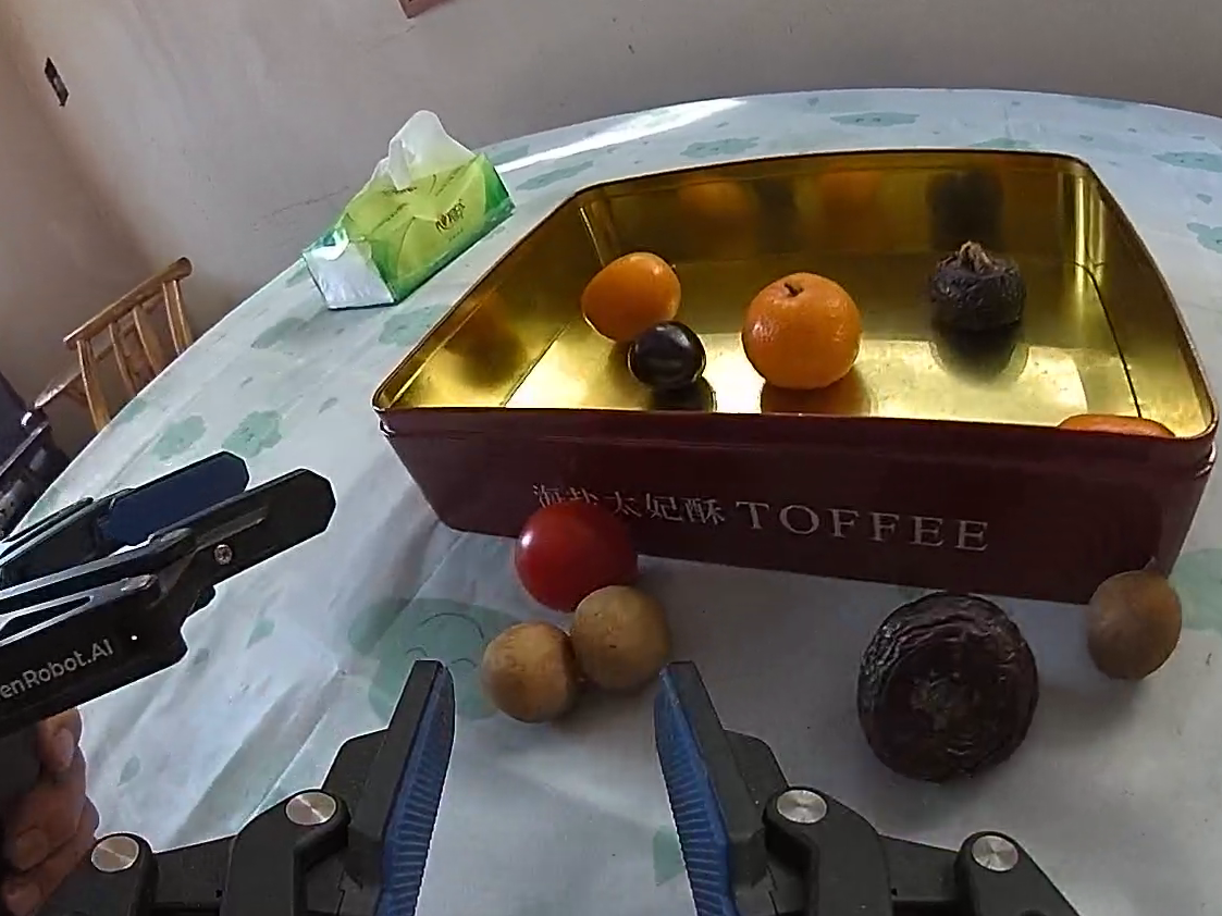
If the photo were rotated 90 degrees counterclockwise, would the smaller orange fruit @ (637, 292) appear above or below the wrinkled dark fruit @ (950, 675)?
below
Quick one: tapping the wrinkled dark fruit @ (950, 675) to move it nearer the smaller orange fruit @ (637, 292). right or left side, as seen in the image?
right
